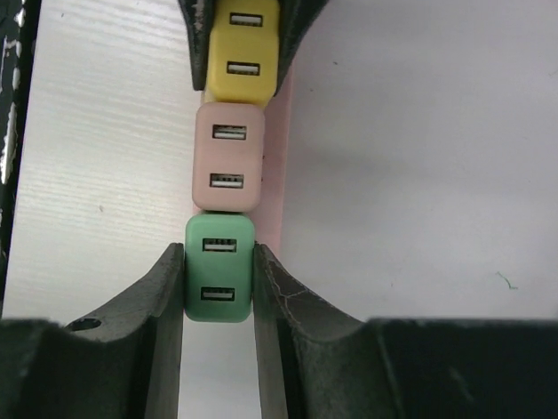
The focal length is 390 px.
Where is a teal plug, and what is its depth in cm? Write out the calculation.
Location: (220, 234)
Endpoints: (217, 321), (220, 213)
Apparent size = sqrt((220 - 217)^2 + (321 - 213)^2) = 108 px
Actual size: about 4.0 cm
Depth = focal length * actual size / apparent size = 390 * 4.0 / 108 = 14.4 cm
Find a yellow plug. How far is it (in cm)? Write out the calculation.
Location: (244, 36)
Endpoints: (209, 45), (278, 51)
Apparent size = sqrt((278 - 209)^2 + (51 - 45)^2) = 69 px
Actual size: about 2.5 cm
Depth = focal length * actual size / apparent size = 390 * 2.5 / 69 = 14.1 cm
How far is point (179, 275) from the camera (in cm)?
11.3
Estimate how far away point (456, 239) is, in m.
0.236
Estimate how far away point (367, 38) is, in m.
0.219
